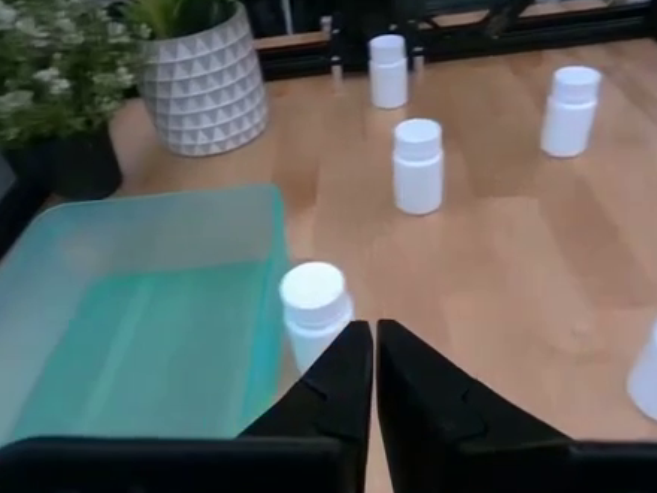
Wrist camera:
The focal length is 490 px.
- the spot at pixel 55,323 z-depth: 35.9 centimetres
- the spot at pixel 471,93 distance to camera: 56.6 centimetres
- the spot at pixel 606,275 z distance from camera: 33.5 centimetres
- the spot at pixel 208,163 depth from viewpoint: 52.1 centimetres
